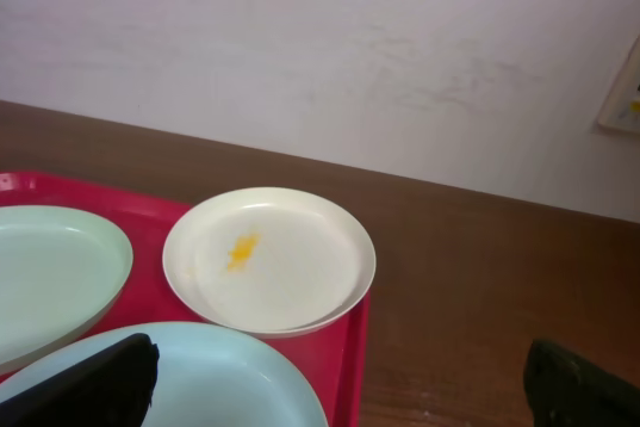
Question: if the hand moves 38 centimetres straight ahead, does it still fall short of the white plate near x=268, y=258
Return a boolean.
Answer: false

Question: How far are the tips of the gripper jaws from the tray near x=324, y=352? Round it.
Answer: 21 centimetres

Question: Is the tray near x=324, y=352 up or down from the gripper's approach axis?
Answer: down

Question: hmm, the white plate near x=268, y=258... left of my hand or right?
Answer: left

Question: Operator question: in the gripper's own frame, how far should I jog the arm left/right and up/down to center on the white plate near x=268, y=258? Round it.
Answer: left 7 centimetres, down 12 centimetres

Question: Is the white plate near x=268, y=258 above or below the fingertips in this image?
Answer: above

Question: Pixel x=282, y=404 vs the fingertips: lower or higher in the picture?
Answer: lower

